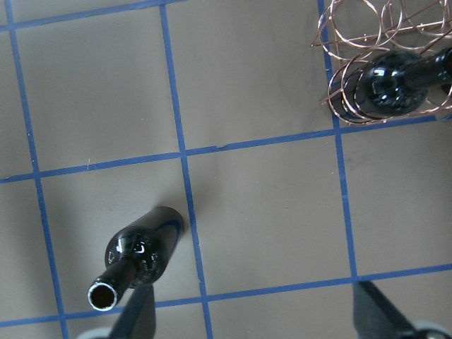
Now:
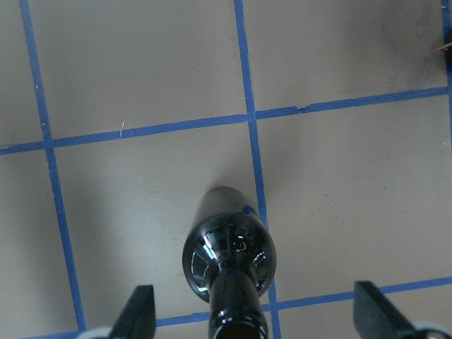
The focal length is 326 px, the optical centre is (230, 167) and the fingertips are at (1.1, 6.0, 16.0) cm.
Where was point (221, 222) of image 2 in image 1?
[133, 231]
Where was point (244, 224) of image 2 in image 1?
[148, 235]
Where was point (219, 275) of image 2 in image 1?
[116, 262]
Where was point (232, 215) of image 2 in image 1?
[141, 228]
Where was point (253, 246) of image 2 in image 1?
[149, 249]
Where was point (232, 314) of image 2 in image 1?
[102, 280]
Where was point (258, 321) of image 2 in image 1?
[116, 288]
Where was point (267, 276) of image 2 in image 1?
[158, 268]
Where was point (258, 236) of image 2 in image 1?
[155, 243]
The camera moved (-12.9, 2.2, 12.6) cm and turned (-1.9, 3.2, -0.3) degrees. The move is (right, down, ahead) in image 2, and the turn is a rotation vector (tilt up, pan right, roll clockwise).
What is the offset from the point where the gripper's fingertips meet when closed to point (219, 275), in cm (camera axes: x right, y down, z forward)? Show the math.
Match in image 1: (116, 262)
Lens distortion: small
Corrected for the turn = (116, 262) rotated by (1.9, -3.2, 0.3) degrees = (96, 252)
Disparity in x = 96 - 219 = -123 px
Pixels from centre = 96 - 230 = -134 px
Depth = (focal length × move right - pixels from centre × move ahead) / disparity = (326 × (-12.9) - (-134) × 12.6) / (-123) = (-4205.4 - (-1688.4)) / (-123) = -2517 / (-123) = 20.5 cm
Right of the camera = (x - centre x) × depth / focal length = (219 - 230) × 20.5 / 326 = -0.7 cm
Down from the camera = (y - centre y) × depth / focal length = (275 - 167) × 20.5 / 326 = 6.8 cm
Offset = (right, down, depth) - fingertips = (-0.7, 6.8, 20.5) - (1.1, 6.0, 16.0) = (-1.8, 0.8, 4.5) cm
If I closed now, would that point be between the fingertips? no
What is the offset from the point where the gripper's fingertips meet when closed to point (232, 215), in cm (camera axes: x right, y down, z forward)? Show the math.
Match in image 1: (141, 228)
Lens distortion: small
Corrected for the turn = (141, 228) rotated by (1.9, -3.2, 0.3) degrees = (121, 217)
Disparity in x = 121 - 232 = -111 px
Pixels from centre = 121 - 230 = -109 px
Depth = (focal length × move right - pixels from centre × move ahead) / disparity = (326 × (-12.9) - (-109) × 12.6) / (-111) = (-4205.4 - (-1373.4)) / (-111) = -2832 / (-111) = 25.5 cm
Right of the camera = (x - centre x) × depth / focal length = (232 - 230) × 25.5 / 326 = 0.2 cm
Down from the camera = (y - centre y) × depth / focal length = (215 - 167) × 25.5 / 326 = 3.8 cm
Offset = (right, down, depth) - fingertips = (0.2, 3.8, 25.5) - (1.1, 6.0, 16.0) = (-0.9, -2.2, 9.5) cm
If I closed now, would that point be between the fingertips? no
